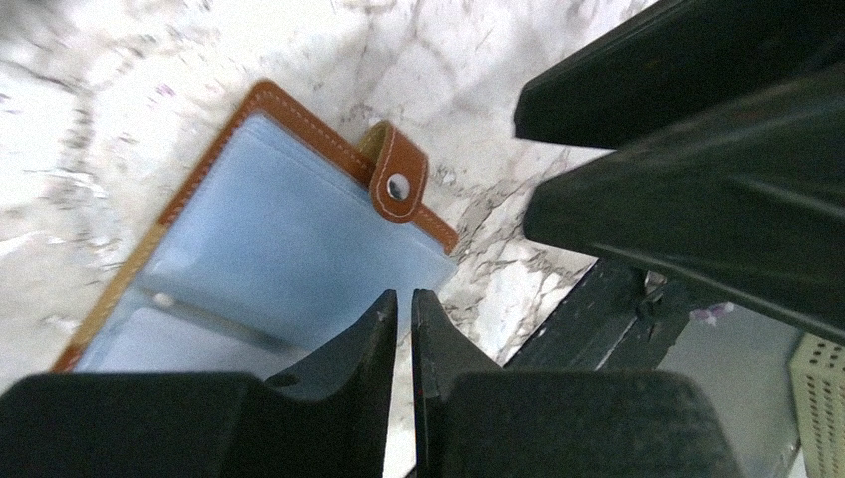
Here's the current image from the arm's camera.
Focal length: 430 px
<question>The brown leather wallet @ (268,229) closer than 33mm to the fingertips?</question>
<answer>No</answer>
